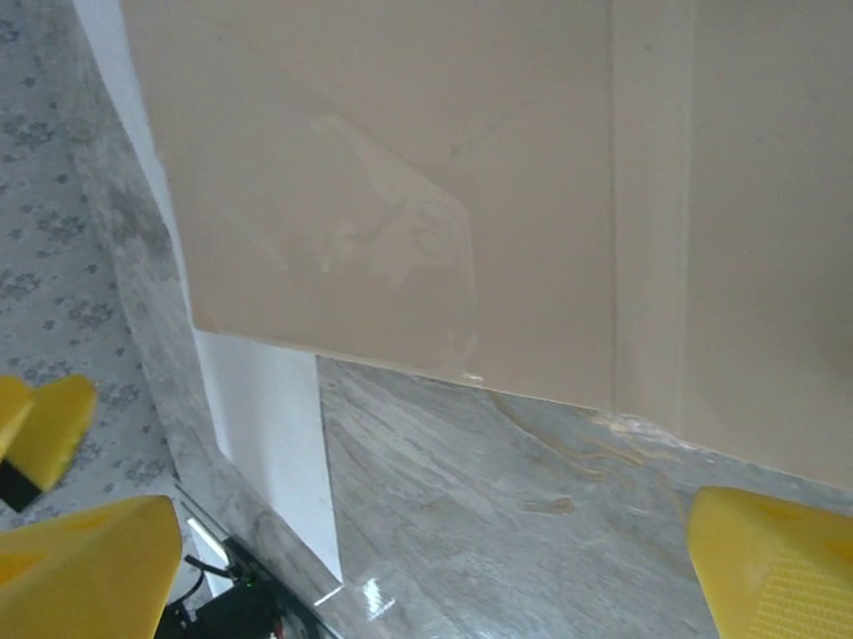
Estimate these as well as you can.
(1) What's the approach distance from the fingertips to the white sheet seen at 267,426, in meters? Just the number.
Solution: 0.244
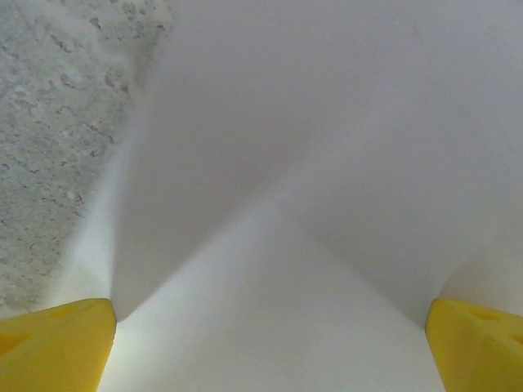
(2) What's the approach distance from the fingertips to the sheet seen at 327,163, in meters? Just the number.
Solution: 0.025
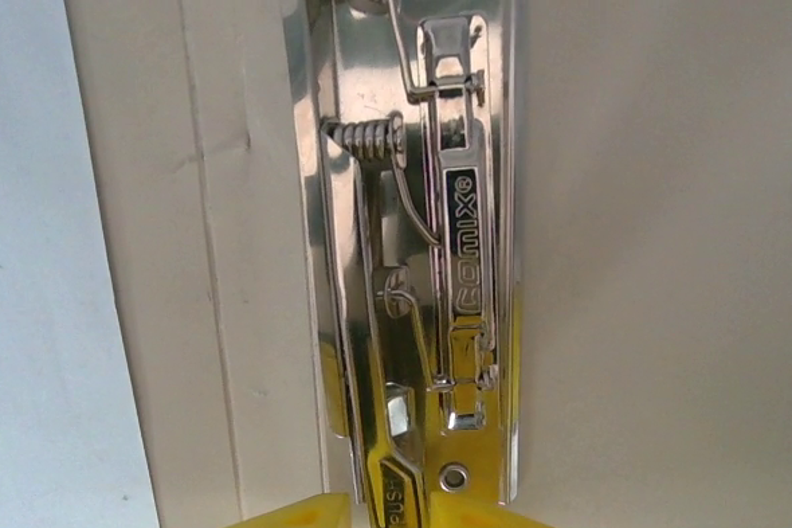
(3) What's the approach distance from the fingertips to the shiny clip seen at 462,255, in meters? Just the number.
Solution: 0.013
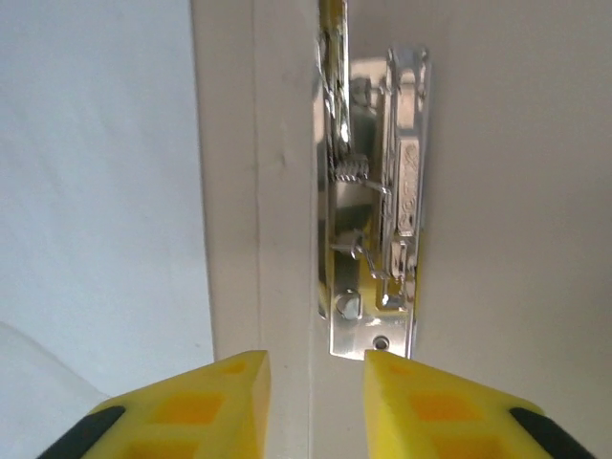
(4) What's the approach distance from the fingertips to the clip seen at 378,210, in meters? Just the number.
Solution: 0.047
